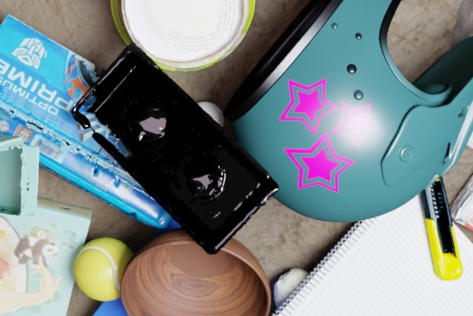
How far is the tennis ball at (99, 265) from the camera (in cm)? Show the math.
Opposite edges: (103, 237), (103, 302)
Physical size ≈ 6.7 cm
Size in pixels = 302 − 237 = 65 px
Focal length ≈ 830 px
Depth = focal length × physical size ÷ size in pixels = 830 × 6.7 ÷ 65 = 85.6 cm
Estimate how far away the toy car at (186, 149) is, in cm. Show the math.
Opposite edges: (101, 77), (246, 223)
Physical size ≈ 19.4 cm
Size in pixels = √((246 − 101)² + (223 − 77)²) = 206 px
Depth = focal length × physical size ÷ size in pixels = 830 × 19.4 ÷ 206 = 78.2 cm
